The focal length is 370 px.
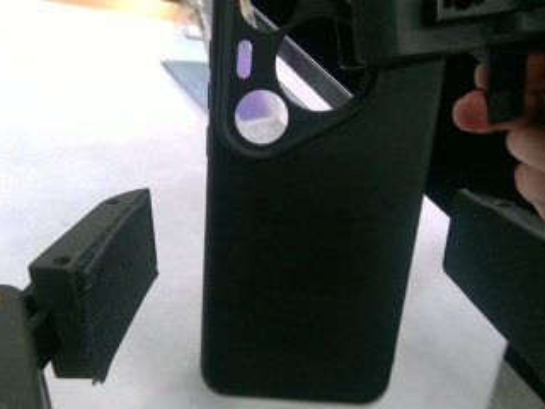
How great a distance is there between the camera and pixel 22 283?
0.169 m

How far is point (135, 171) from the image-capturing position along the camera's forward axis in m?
0.253

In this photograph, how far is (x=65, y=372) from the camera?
6.6 centimetres

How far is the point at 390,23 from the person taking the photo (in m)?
0.103

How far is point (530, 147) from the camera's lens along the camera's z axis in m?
0.154

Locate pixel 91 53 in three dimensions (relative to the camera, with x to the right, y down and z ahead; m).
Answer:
(-0.160, -0.133, 0.319)

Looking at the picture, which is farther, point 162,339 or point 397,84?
point 162,339

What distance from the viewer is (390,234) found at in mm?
133

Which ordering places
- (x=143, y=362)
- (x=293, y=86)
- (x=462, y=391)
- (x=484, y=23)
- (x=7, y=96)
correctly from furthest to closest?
1. (x=293, y=86)
2. (x=462, y=391)
3. (x=7, y=96)
4. (x=143, y=362)
5. (x=484, y=23)

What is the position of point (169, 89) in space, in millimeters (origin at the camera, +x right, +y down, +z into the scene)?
(-97, -108, 344)

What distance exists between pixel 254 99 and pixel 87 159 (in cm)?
18.9

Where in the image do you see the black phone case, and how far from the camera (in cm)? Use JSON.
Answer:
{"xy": [310, 256], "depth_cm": 13.6}

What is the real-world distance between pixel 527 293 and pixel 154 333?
0.165 meters

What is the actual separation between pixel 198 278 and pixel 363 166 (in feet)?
0.439

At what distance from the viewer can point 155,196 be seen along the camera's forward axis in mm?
247

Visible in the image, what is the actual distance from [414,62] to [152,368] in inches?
6.64

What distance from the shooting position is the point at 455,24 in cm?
10.7

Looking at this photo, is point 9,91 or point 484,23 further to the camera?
point 9,91
